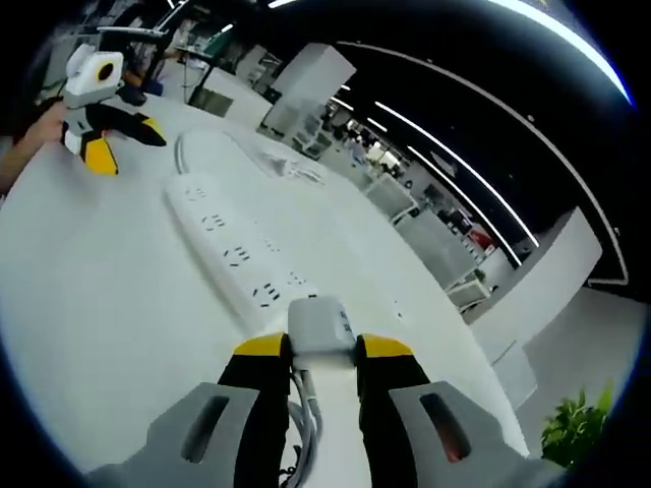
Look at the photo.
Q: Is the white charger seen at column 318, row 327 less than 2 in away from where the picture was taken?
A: No
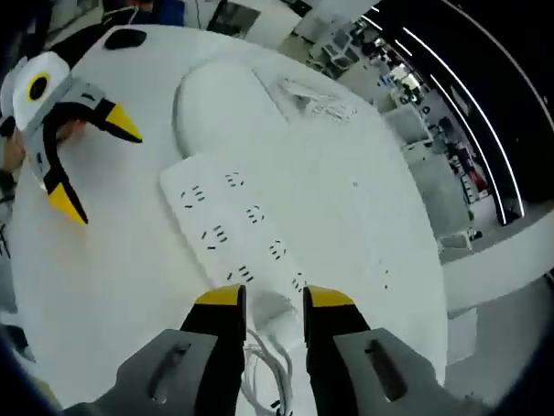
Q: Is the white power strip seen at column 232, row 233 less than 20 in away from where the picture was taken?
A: Yes
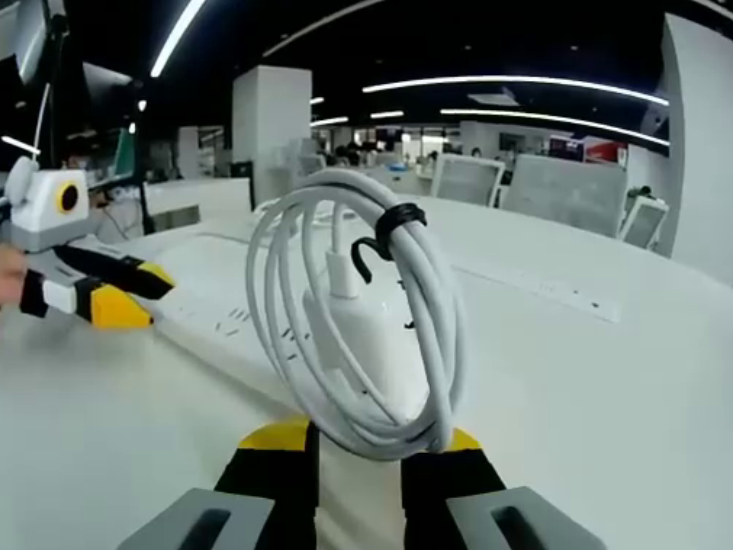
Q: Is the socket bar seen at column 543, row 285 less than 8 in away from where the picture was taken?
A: No
